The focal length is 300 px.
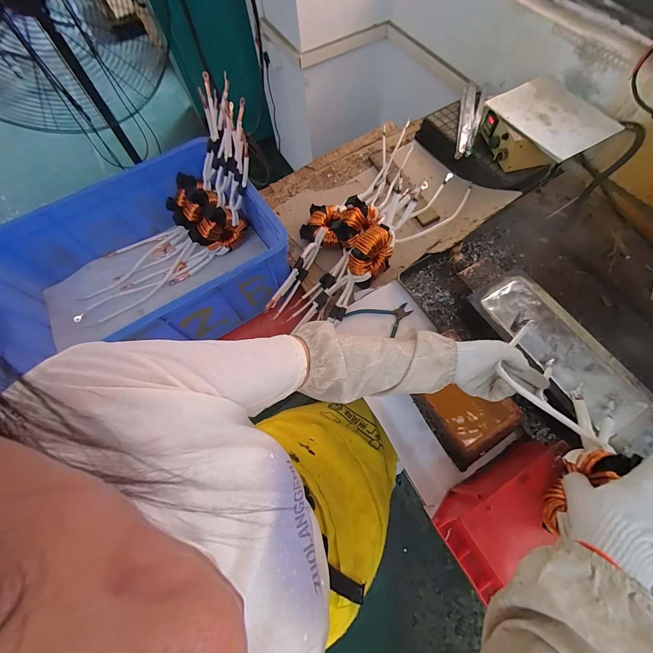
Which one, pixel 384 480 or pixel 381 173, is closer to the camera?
pixel 384 480

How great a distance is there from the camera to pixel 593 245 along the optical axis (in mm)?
724

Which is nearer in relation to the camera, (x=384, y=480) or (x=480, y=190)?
(x=384, y=480)

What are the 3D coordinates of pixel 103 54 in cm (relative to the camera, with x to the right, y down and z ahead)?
(-80.8, -99.4, 111.9)

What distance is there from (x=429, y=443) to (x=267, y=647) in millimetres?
440

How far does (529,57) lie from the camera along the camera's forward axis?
0.793 m

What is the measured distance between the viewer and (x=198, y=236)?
754mm

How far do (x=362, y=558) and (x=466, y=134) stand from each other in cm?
103.2

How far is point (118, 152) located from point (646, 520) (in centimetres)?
193.5

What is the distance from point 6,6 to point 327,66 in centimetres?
99.2

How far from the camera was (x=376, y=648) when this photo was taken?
3.385 ft

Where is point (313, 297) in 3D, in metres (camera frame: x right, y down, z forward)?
(-0.031, -0.072, 0.733)

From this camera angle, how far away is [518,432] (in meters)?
0.564

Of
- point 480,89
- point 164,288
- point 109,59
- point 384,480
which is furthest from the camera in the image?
point 109,59

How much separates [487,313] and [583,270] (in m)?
0.332

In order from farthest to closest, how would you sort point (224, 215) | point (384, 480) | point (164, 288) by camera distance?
point (164, 288) → point (224, 215) → point (384, 480)

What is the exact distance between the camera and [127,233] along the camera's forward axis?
2.790 feet

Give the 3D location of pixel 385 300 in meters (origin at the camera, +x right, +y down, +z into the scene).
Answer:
(0.136, -0.062, 0.688)

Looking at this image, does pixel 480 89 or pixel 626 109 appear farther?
pixel 480 89

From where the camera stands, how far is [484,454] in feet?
1.815

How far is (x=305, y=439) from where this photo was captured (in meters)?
0.569

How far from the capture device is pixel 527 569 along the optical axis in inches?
10.81

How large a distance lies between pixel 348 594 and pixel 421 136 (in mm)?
1118
